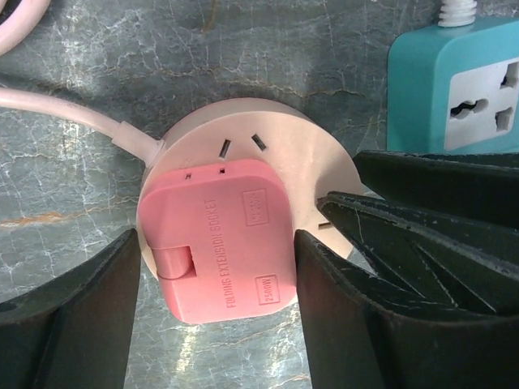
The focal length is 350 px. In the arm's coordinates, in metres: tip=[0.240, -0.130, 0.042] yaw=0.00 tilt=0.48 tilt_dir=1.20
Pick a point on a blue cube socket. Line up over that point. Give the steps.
Blue cube socket: at (461, 72)
Going straight down, the gripper lands at: (218, 239)
Error right in the picture ≈ 0.100 m
Error up in the picture ≈ 0.066 m
Picture right, in the arm's axes = (cos(yaw), sin(yaw)) = (cos(0.00), sin(0.00)) = (1.000, 0.000)
Picture up, in the arm's axes = (-sin(yaw), cos(yaw)) = (0.000, 1.000)
Move = error right × picture right + error up × picture up = 0.100 × (1.000, 0.000) + 0.066 × (0.000, 1.000) = (0.100, 0.066) m
New position = tip + move = (0.240, -0.130) + (0.100, 0.066) = (0.340, -0.064) m
Distance to move = √(0.100² + 0.066²) = 0.120 m
Lined up to begin with (within 0.02 m)? 0.120 ≥ 0.02, so no
